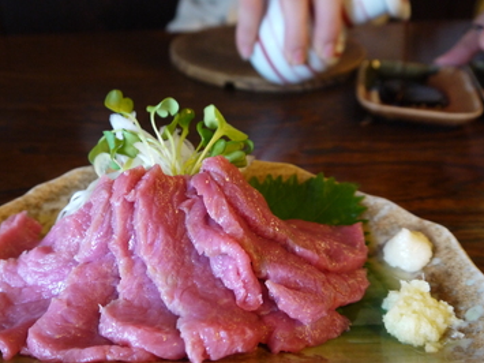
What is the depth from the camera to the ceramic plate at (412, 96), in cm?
38.8
